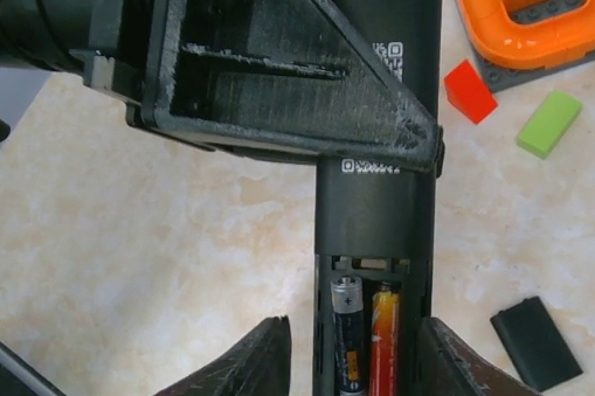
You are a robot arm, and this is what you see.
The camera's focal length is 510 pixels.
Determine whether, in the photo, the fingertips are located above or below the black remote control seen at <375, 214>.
below
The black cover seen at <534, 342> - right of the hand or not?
yes
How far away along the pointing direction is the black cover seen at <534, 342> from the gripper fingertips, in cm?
about 10.2 cm
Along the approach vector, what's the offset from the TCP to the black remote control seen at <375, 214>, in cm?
about 3.3 cm
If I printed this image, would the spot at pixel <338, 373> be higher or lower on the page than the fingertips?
lower
